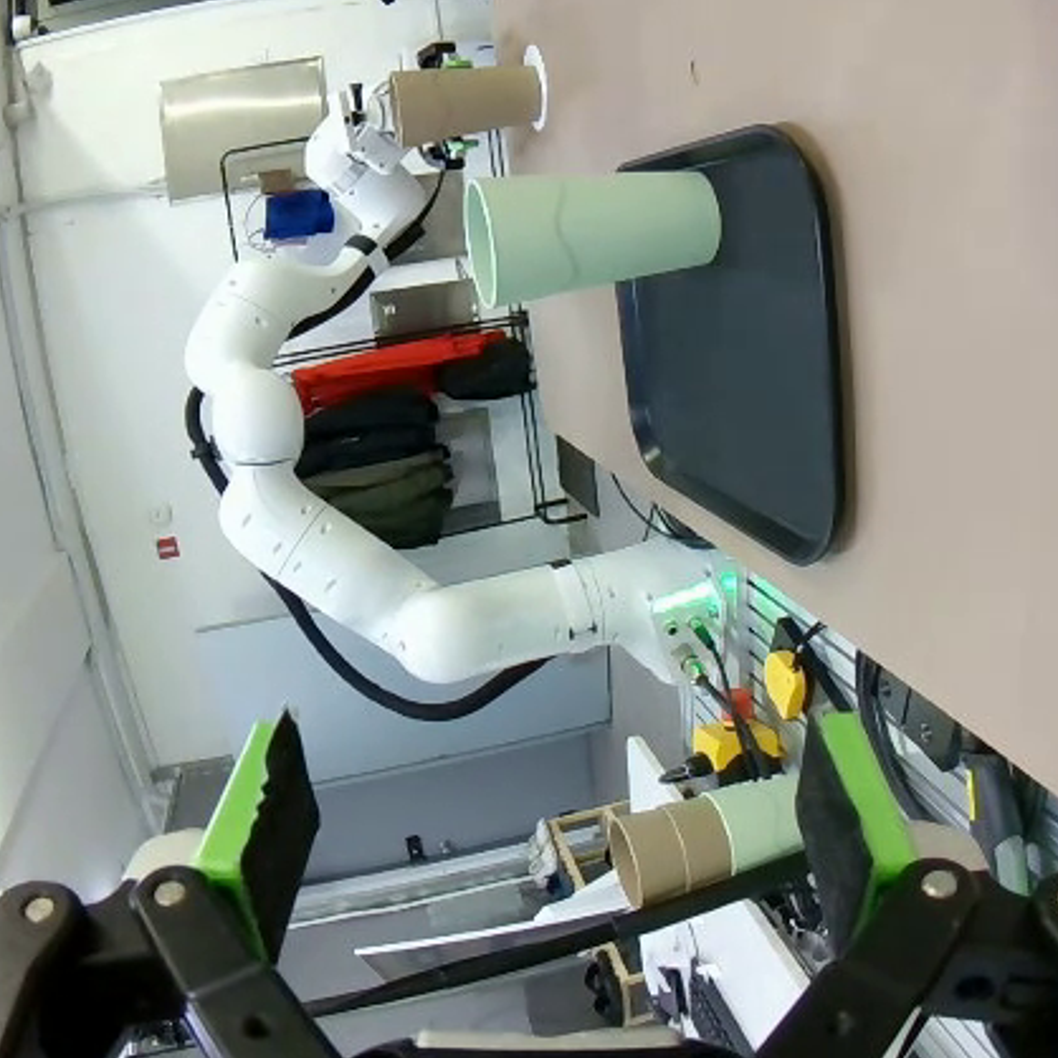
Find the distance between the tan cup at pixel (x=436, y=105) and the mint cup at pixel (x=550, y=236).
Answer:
Roughly 46cm.
